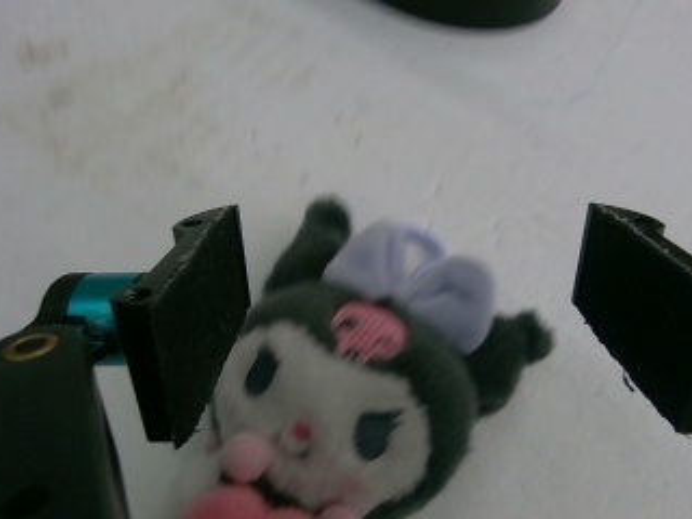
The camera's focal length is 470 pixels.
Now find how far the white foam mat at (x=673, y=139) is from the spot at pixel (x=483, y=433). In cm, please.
roughly 18.4 centimeters

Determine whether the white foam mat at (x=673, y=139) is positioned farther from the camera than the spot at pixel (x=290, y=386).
yes

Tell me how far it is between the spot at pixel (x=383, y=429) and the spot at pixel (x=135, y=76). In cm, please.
Somewhere around 18.9 centimeters.

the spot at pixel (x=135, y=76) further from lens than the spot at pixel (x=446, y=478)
yes

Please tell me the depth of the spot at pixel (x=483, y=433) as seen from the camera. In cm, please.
Around 15.1 centimeters.

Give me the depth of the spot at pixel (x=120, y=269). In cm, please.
Estimated at 16.9 centimeters.

